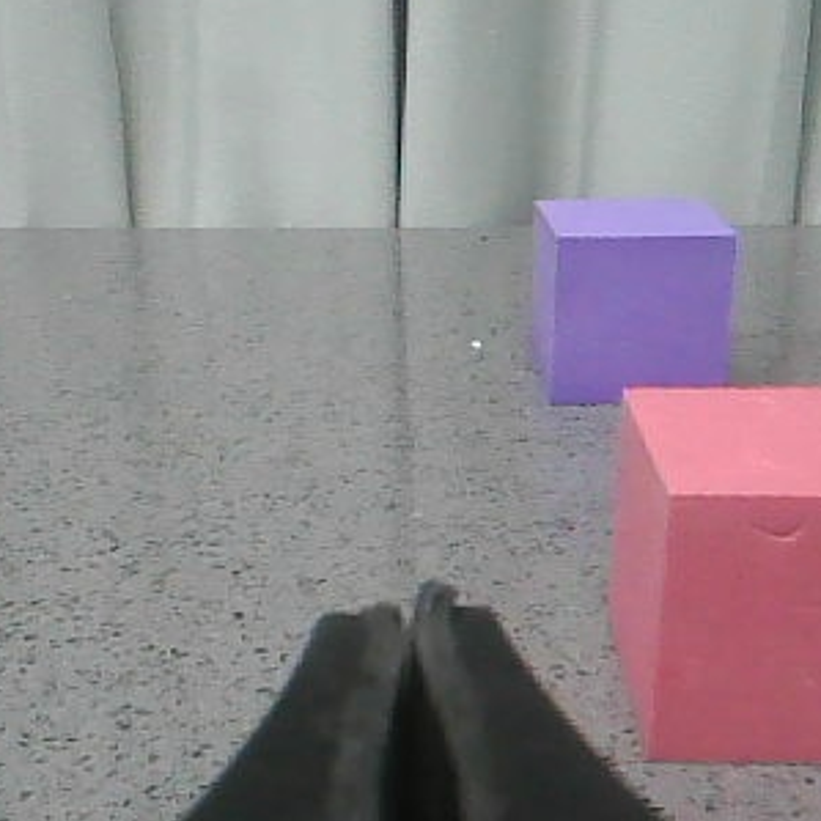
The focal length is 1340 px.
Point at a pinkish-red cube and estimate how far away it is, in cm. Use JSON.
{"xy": [794, 523], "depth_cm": 25.5}
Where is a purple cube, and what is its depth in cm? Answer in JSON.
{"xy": [635, 275], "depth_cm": 45.0}
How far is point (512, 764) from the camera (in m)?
0.09
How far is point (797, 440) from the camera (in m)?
0.28
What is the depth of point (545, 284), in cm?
47.7
